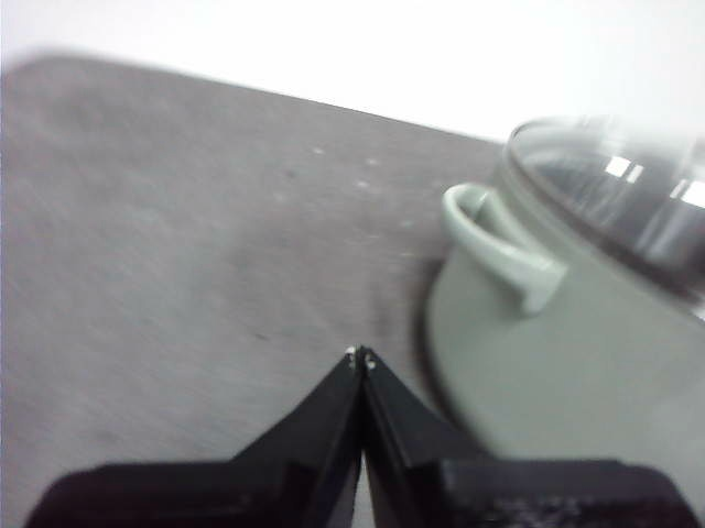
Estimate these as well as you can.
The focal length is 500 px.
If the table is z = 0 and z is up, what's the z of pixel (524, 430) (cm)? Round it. 4 centimetres
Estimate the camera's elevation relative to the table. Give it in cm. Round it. 22 centimetres
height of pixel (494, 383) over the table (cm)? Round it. 5 centimetres
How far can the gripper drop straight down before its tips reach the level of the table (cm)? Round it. 12 centimetres
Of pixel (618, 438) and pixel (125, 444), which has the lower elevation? pixel (125, 444)
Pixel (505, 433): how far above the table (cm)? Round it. 3 centimetres
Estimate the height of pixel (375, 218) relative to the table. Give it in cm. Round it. 0 centimetres
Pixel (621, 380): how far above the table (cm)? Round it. 9 centimetres
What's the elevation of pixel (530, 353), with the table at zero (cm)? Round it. 8 centimetres
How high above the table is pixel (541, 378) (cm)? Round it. 7 centimetres
